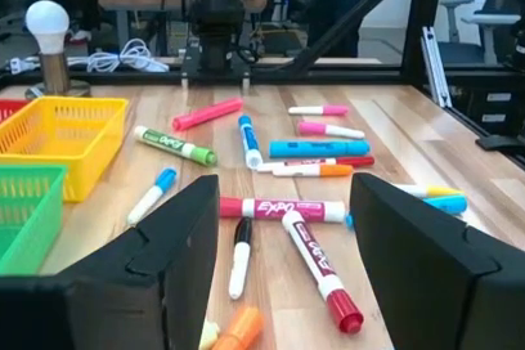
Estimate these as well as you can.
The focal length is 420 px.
Would a small move of the gripper to the camera's left take it farther from the green-capped marker located at (173, 144)?
a) yes
b) no
Answer: b) no
To close up the packing gap between the gripper and the green-capped marker located at (173, 144), which direction should the green-capped marker located at (173, 144) be pushed, as seen from the camera, right or left?
a) right
b) left
Answer: a) right
